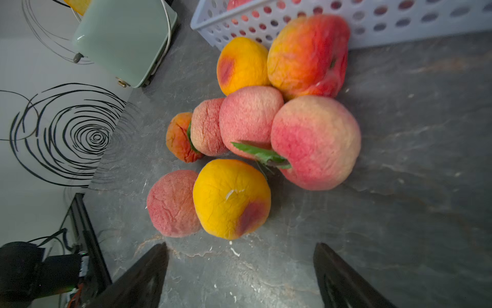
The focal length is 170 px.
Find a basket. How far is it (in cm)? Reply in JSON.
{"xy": [383, 21], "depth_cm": 14.0}
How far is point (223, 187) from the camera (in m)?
0.14
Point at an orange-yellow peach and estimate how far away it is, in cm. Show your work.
Position in the image: (306, 63)
Edges: (267, 59), (347, 54)
Apparent size = sqrt((347 - 267)^2 + (59 - 54)^2) = 80 px
Actual size: about 6.9 cm
Distance = focal length * actual size / apparent size = 170 * 6.9 / 80 = 14.7 cm
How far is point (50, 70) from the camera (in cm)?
48.5
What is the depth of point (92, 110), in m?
0.57
